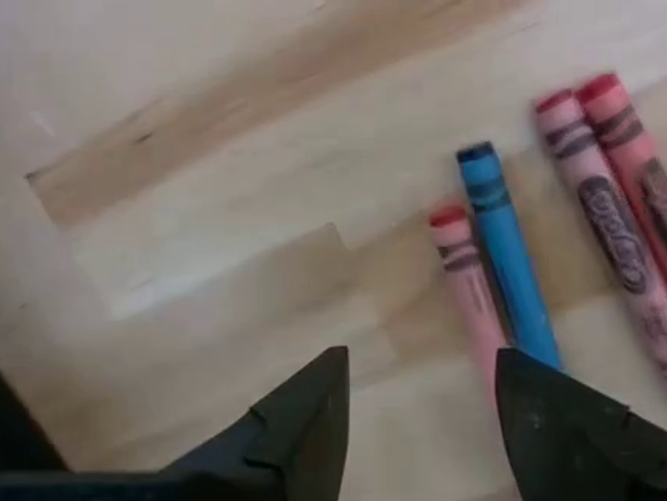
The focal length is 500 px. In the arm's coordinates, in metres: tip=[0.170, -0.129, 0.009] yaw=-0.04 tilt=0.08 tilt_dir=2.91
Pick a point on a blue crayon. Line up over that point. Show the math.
Blue crayon: at (478, 161)
Where the gripper would land: (424, 332)
Gap right in the picture ≈ 0.010 m
Gap up in the picture ≈ 0.042 m
Picture right, in the arm's axes = (cos(yaw), sin(yaw)) = (cos(-0.04), sin(-0.04)) = (0.999, -0.040)
Picture up, in the arm's axes = (-sin(yaw), cos(yaw)) = (0.040, 0.999)
Move = gap right × picture right + gap up × picture up = 0.010 × (0.999, -0.040) + 0.042 × (0.040, 0.999) = (0.012, 0.042) m
Target = tip + move = (0.170, -0.129) + (0.012, 0.042) = (0.182, -0.087) m
Length of the move = √(0.012² + 0.042²) = 0.044 m
Already lined up (within 0.02 m)? 0.044 ≥ 0.02, so no
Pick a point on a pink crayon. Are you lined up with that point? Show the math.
Pink crayon: at (584, 170)
Where the gripper would land: (424, 332)
Gap right in the picture ≈ 0.032 m
Gap up in the picture ≈ 0.041 m
Picture right, in the arm's axes = (cos(yaw), sin(yaw)) = (cos(-0.04), sin(-0.04)) = (0.999, -0.040)
Picture up, in the arm's axes = (-sin(yaw), cos(yaw)) = (0.040, 0.999)
Move = gap right × picture right + gap up × picture up = 0.032 × (0.999, -0.040) + 0.041 × (0.040, 0.999) = (0.034, 0.040) m
Target = tip + move = (0.170, -0.129) + (0.034, 0.040) = (0.204, -0.089) m
Length of the move = √(0.034² + 0.040²) = 0.052 m
Lined up (within 0.02 m)? 0.052 ≥ 0.02, so no
